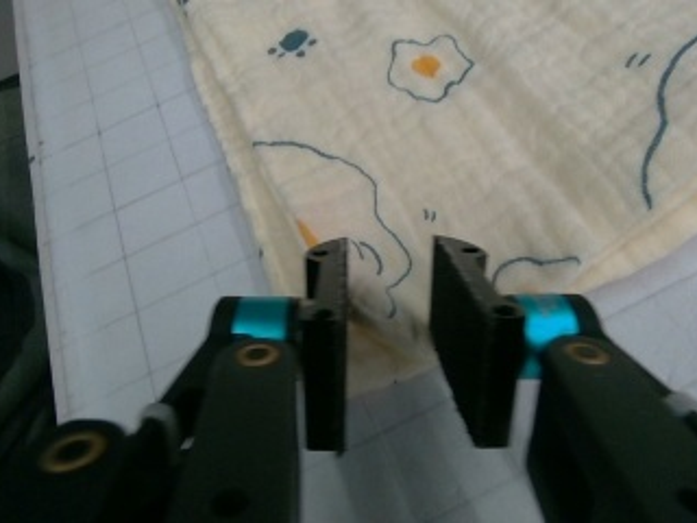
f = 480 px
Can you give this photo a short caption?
Gripper reaching for a patterned cloth

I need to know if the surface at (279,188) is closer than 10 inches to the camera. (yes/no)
yes

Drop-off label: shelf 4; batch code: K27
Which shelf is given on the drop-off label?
Shelf 4

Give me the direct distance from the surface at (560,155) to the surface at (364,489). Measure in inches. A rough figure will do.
4 inches

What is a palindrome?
A palindrome is a word or phrase that reads the same forwards and backwards, such as "level".

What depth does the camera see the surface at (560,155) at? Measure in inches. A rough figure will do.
5 inches

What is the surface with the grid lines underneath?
The cream patterned cloth

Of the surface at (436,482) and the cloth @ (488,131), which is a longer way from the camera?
the cloth @ (488,131)

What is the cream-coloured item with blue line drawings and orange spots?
A piece of cloth

